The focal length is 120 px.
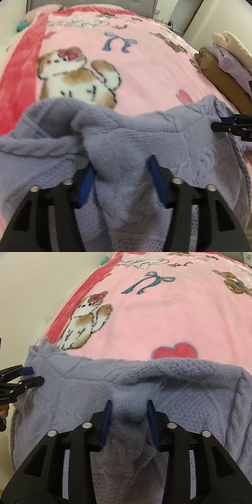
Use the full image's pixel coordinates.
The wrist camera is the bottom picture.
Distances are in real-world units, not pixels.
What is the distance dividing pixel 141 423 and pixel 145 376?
0.153 ft

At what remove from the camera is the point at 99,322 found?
26.7cm

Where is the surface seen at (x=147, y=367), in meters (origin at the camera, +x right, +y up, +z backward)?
(0.020, 0.010, -0.112)

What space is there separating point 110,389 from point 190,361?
8.8cm

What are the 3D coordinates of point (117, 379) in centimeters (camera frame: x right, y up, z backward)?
(-0.9, -0.2, -12.5)

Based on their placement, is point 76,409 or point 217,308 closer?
point 76,409

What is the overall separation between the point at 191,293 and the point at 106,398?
314 millimetres

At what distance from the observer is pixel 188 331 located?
7.19 inches

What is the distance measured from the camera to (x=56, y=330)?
0.349 m

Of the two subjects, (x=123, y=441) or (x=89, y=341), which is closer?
(x=123, y=441)

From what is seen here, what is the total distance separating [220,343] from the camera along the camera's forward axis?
15.3cm

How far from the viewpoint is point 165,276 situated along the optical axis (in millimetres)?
275

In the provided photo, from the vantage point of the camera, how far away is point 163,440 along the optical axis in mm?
65

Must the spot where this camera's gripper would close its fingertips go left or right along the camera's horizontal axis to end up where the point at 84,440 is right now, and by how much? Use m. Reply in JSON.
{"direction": "left", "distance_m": 0.029}

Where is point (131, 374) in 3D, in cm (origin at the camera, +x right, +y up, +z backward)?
(0.5, 0.4, -11.7)

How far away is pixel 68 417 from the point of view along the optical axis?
14.0 cm

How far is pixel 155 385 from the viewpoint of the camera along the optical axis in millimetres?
118

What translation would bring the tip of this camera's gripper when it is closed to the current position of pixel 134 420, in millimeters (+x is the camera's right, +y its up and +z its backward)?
(3, -7, 22)

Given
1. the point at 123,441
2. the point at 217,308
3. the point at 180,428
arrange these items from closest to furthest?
the point at 180,428 < the point at 123,441 < the point at 217,308

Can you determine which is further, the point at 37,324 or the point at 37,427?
the point at 37,324

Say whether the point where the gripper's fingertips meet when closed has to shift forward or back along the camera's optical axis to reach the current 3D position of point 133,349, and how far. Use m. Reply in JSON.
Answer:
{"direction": "forward", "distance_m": 0.075}

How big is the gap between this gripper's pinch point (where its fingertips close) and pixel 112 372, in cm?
4.4

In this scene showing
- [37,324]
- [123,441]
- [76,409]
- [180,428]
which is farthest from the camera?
[37,324]

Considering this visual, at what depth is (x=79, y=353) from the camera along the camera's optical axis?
252 mm

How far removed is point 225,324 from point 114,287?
363mm

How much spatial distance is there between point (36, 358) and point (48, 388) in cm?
9.7

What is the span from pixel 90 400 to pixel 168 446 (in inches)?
3.86
